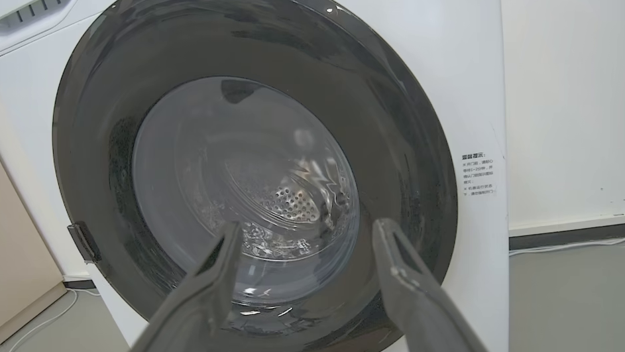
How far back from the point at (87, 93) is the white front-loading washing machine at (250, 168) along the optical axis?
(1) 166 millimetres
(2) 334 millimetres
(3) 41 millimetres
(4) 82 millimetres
(4)
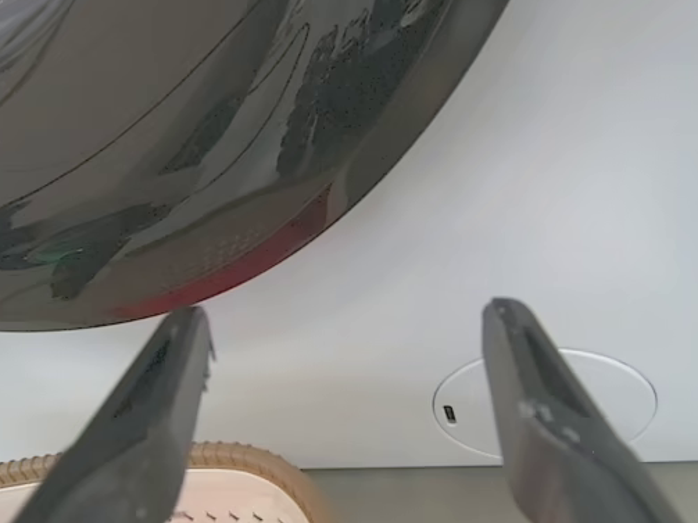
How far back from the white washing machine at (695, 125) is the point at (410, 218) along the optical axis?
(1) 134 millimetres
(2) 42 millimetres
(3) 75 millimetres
(2)
